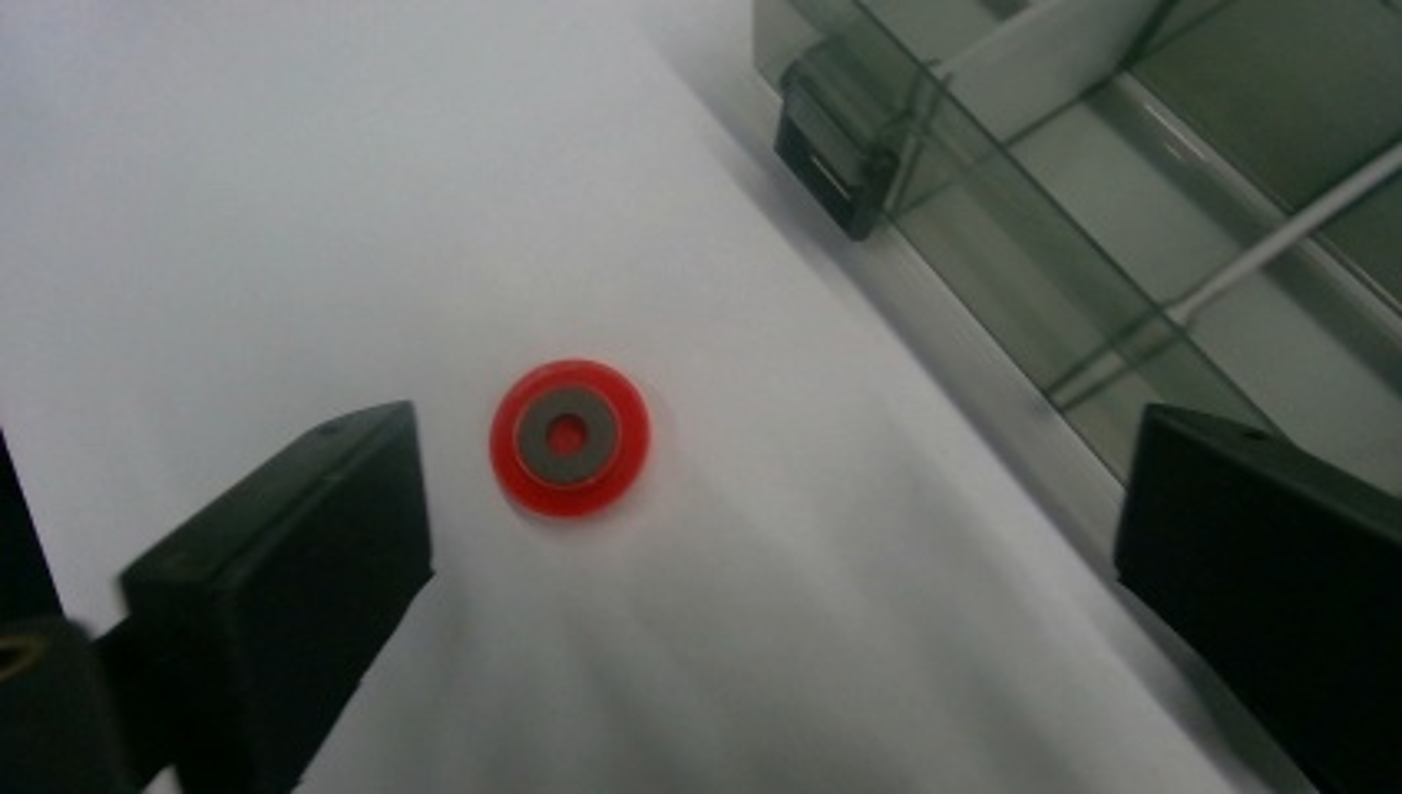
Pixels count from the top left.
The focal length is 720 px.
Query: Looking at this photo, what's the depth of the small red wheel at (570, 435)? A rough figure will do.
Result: 0.13 metres.
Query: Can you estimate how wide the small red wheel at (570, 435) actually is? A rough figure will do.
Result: 0.03 metres.
